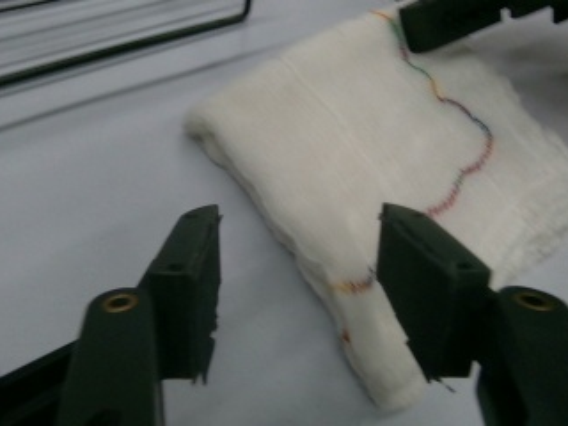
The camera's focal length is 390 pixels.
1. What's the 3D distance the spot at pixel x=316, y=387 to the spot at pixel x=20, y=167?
134 mm
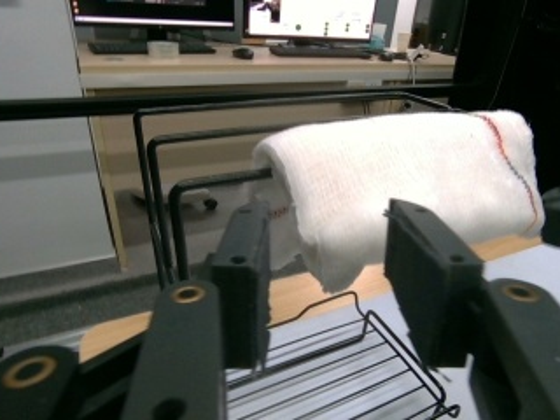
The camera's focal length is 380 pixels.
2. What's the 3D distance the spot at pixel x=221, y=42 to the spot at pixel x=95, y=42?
519 mm
